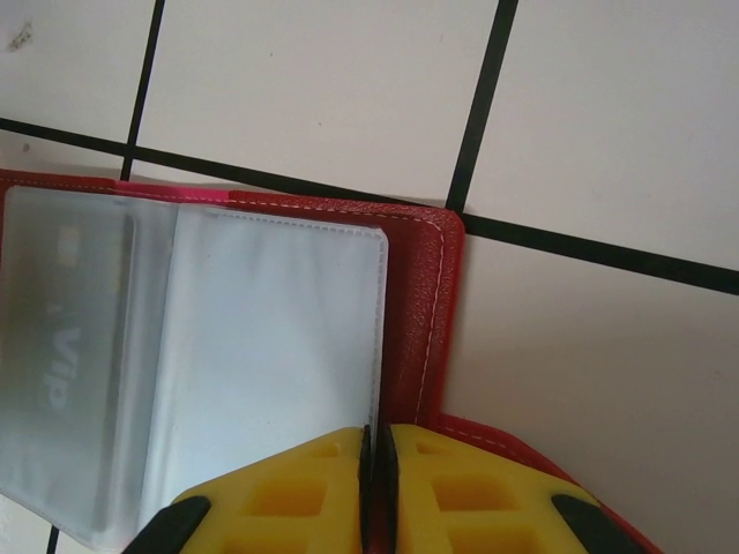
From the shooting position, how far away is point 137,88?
0.133m

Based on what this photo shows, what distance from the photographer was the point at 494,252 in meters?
0.091

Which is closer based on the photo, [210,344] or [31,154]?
[210,344]

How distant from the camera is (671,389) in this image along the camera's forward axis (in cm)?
7.8

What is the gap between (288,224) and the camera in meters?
0.102

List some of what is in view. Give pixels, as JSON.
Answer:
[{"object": "clear sleeve", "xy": [277, 335]}]

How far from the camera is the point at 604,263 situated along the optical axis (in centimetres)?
8.3

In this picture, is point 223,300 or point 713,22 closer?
point 713,22

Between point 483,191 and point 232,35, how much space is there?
0.080m

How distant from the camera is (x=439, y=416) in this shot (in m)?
0.093

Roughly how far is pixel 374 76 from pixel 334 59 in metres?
0.012

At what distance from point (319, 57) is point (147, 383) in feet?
0.306

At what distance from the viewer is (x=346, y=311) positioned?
9.6 centimetres

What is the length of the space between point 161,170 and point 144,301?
3.8cm

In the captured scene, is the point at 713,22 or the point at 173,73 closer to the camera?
the point at 713,22

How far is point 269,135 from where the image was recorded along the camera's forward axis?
0.371ft

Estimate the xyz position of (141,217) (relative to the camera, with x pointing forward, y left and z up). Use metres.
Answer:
(0.118, 0.059, 0.017)

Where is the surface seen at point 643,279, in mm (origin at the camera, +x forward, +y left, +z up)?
(80, -49, 0)
